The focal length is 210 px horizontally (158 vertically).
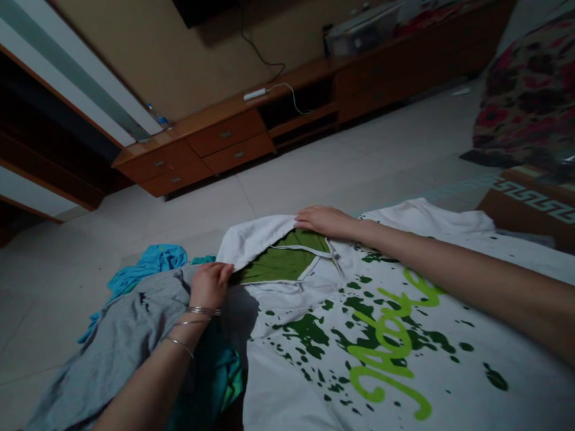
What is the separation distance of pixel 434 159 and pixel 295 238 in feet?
3.378

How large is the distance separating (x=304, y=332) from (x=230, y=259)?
22.8 cm

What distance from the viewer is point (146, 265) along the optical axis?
1.642ft

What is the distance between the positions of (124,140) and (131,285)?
63.58 inches

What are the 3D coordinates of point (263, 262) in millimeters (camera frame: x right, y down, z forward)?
(-51, 132, 433)

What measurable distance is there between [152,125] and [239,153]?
0.666 m

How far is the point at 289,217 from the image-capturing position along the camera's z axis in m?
0.505

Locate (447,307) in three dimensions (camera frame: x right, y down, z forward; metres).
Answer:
(0.215, 0.168, 0.313)

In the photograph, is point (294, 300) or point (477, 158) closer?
point (294, 300)

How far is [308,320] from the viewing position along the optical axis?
1.088 ft

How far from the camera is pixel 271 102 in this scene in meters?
1.308

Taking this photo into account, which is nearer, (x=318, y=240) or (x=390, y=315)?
(x=390, y=315)

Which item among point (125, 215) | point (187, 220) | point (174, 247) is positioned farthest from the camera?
point (125, 215)

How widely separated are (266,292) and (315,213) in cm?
21.0

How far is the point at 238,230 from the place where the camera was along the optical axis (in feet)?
1.582

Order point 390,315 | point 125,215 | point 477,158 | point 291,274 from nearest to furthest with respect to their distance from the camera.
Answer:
1. point 390,315
2. point 291,274
3. point 477,158
4. point 125,215

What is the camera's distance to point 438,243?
285mm

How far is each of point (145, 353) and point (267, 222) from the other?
0.368 metres

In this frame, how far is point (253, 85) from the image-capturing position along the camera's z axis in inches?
56.55

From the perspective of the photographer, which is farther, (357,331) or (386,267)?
(386,267)

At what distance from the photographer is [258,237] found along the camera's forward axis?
1.518ft

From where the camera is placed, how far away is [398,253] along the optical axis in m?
0.303

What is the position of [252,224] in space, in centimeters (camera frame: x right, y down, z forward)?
(-8.4, 3.1, 49.7)
